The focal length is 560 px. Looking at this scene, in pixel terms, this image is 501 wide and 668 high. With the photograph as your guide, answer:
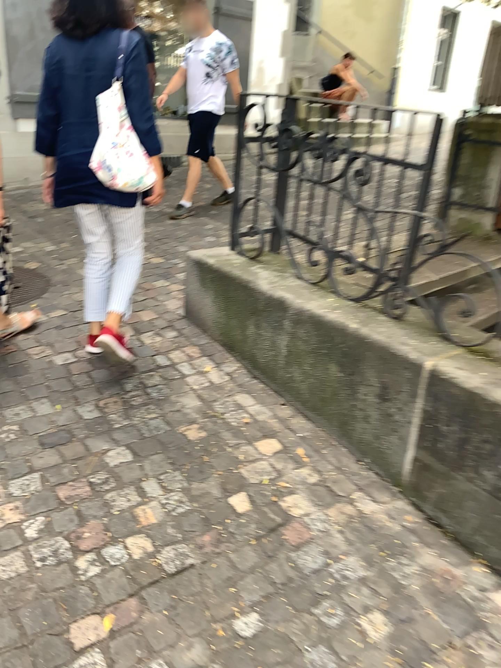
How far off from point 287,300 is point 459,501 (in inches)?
40.9

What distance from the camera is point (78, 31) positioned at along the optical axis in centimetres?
217

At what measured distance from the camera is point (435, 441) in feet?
6.30

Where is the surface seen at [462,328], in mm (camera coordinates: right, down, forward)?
(788, 8, 2061)

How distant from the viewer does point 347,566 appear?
5.74ft

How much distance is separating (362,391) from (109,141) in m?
1.39

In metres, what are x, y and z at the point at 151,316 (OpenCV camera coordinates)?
(-0.55, -0.06, 3.13)

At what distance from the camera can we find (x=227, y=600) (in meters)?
1.60

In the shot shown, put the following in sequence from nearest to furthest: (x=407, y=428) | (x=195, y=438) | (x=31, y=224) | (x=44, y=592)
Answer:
(x=44, y=592), (x=407, y=428), (x=195, y=438), (x=31, y=224)

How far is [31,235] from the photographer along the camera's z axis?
13.9ft

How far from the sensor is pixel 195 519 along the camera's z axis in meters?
1.85

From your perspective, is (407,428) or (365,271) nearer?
(407,428)

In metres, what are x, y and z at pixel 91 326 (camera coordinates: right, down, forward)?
(-0.73, 0.00, 2.57)

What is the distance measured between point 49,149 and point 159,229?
2153mm

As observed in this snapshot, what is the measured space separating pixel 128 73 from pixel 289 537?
182 cm

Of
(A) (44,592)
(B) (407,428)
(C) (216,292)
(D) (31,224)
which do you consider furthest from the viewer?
(D) (31,224)

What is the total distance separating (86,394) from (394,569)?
1.43m

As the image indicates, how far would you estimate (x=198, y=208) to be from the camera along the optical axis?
16.3ft

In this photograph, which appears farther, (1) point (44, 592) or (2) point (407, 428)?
(2) point (407, 428)

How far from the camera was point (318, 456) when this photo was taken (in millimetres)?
2232

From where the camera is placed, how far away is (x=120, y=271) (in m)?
2.62

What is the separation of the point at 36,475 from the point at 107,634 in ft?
2.25

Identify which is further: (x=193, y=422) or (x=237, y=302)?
(x=237, y=302)
